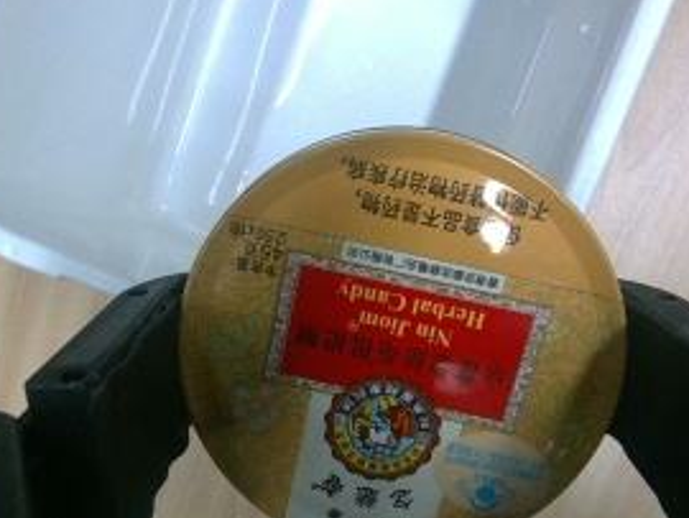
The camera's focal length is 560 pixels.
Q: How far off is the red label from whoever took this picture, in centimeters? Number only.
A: 8
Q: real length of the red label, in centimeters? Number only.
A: 4
